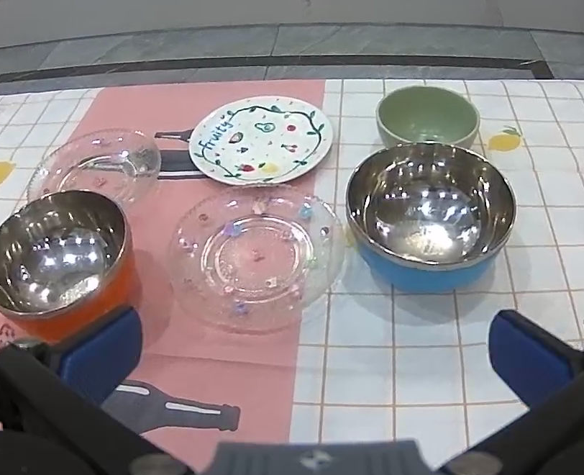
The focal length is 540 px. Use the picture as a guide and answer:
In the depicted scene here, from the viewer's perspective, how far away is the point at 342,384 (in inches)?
15.05

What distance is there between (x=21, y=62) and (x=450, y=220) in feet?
5.71

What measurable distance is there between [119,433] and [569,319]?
412 millimetres

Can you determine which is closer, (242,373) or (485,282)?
(242,373)

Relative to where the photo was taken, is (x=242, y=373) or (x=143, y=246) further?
(x=143, y=246)

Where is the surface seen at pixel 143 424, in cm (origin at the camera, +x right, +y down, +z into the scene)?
(-10.9, 13.9, 37.1)

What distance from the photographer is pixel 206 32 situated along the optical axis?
1.64 m

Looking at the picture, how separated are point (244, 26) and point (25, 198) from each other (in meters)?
1.26

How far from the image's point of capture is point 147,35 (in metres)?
1.66

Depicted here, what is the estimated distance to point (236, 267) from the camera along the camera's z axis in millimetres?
462

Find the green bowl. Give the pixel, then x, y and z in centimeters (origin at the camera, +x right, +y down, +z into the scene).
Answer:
(428, 118), at (13.9, -12.0, 52.9)

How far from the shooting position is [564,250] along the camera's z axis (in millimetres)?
440

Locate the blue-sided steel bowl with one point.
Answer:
[430,226]

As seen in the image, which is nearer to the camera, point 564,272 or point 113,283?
point 113,283

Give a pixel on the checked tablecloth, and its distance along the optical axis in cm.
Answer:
(577, 161), 51.0 cm

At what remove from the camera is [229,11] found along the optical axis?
1597 mm

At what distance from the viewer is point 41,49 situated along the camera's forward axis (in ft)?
5.59

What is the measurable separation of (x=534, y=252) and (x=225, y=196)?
0.966 feet

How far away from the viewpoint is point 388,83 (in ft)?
2.07

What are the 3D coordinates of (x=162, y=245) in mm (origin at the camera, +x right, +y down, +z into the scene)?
(-118, 8, 485)
